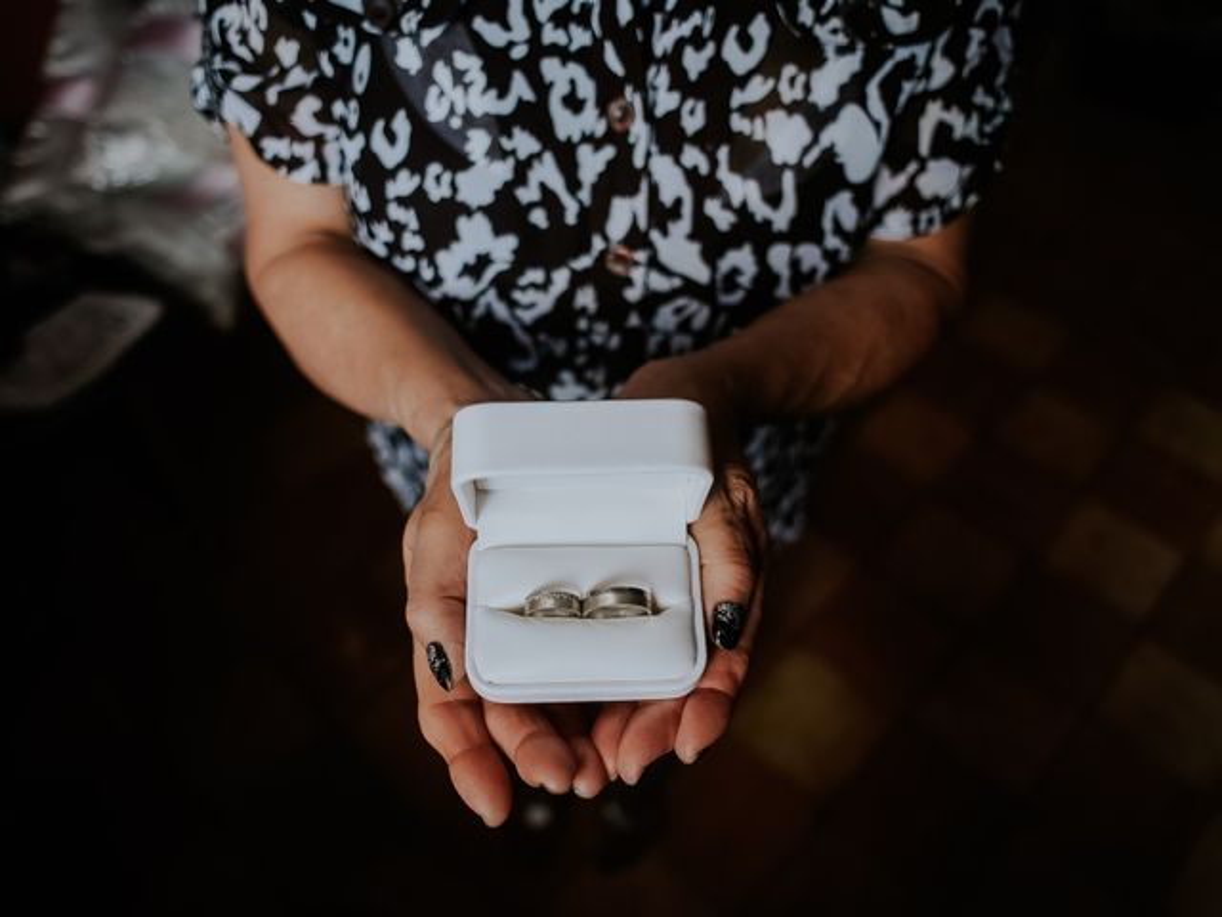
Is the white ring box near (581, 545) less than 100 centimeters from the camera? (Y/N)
Y.

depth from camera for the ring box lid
About 38.6 centimeters.

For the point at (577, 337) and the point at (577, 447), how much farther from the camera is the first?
About 10.0 centimeters.

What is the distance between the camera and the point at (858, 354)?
About 47.9 centimeters.

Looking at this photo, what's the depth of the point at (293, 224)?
About 47.7 centimeters.

